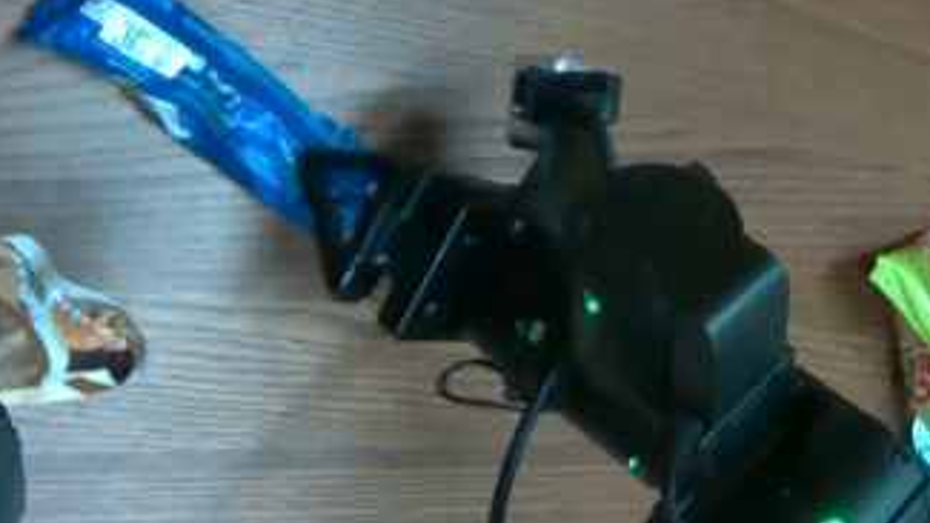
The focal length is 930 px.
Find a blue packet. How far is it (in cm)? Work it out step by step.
Location: (107, 18)
Opposite edges: (164, 125), (225, 35)
Size in the image = √((225 − 164)² + (125 − 35)²) = 109 px
True size ≈ 5.0 cm
Depth = focal length × true size / size in the image = 930 × 5.0 / 109 = 42.7 cm
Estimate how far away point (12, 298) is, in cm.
35.3
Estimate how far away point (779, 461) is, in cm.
30.3
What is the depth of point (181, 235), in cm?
44.0
